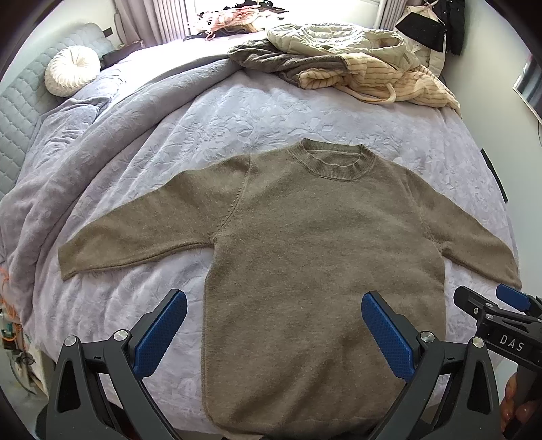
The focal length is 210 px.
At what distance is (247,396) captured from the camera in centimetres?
21.7

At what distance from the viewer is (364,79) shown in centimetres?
43.2

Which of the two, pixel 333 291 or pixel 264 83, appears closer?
pixel 333 291

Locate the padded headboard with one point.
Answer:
[17,112]

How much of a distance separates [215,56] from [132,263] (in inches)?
25.36

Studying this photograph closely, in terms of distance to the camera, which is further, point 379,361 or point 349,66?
point 349,66

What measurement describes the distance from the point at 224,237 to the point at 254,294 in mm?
99

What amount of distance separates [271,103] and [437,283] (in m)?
0.537

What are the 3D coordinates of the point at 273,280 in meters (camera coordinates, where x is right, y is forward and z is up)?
(0.003, 0.293, -0.072)

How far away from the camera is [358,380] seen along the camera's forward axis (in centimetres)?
22.0

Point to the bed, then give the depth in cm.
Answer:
(237, 118), 42.6 cm

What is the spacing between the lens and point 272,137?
403mm

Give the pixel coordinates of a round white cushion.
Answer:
[72,71]

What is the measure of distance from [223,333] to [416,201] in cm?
41.9

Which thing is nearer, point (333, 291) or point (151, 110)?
point (333, 291)

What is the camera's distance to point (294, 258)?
0.306 metres

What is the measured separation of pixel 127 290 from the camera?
291 millimetres

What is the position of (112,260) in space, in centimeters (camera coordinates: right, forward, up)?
(-30.3, 30.8, -5.8)

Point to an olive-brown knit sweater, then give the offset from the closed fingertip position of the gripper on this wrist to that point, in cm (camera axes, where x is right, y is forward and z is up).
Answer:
[315,264], offset (6.5, 17.1, -1.6)

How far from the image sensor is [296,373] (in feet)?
0.763

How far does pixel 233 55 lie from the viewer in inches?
18.42
